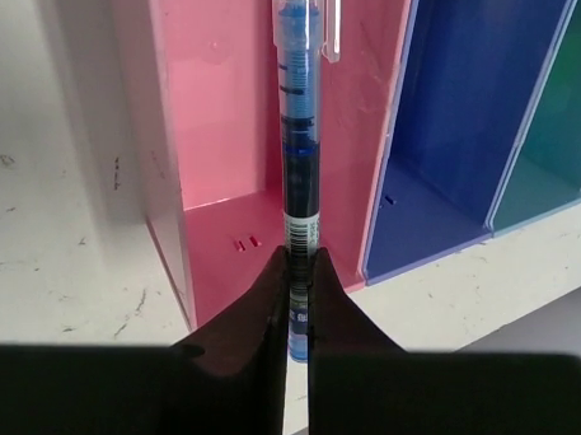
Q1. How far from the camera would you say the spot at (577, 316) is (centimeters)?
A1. 62.8 cm

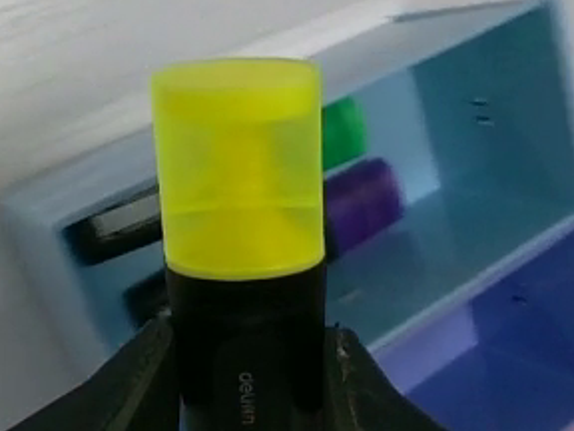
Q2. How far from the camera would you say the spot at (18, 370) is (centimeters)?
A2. 24.4 cm

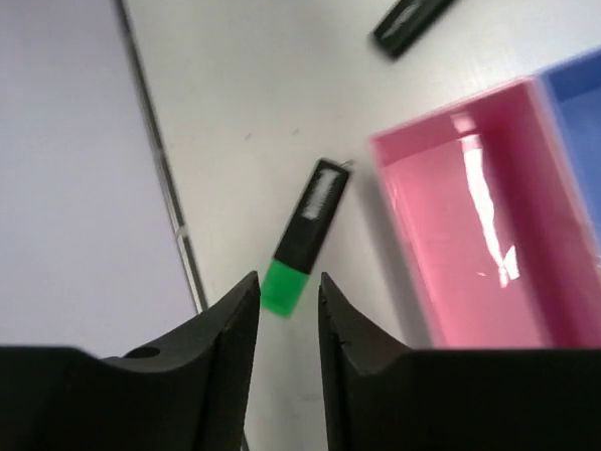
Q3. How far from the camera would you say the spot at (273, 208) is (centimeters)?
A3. 27.5 cm

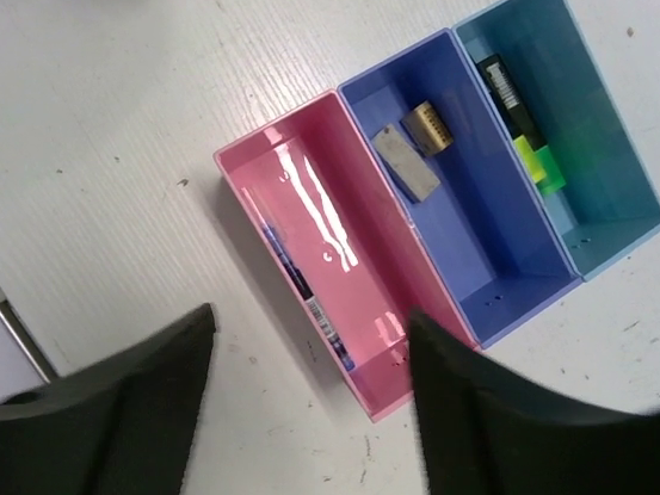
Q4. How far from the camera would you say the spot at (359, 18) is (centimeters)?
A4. 32.4 cm

